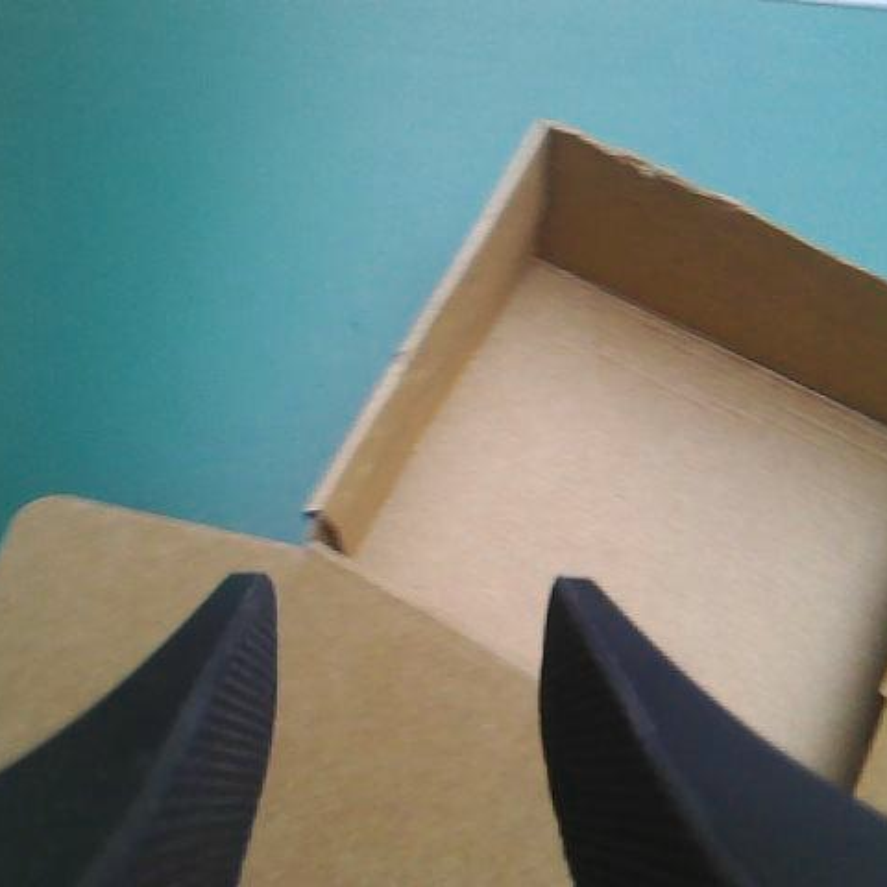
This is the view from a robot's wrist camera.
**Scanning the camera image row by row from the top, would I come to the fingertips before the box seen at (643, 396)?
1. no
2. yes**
1. no

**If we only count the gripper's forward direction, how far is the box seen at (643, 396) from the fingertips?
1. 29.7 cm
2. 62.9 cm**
1. 29.7 cm

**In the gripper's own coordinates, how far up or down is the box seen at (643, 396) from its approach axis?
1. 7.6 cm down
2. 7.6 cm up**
1. 7.6 cm down

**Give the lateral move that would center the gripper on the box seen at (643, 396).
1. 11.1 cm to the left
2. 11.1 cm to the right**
2. 11.1 cm to the right

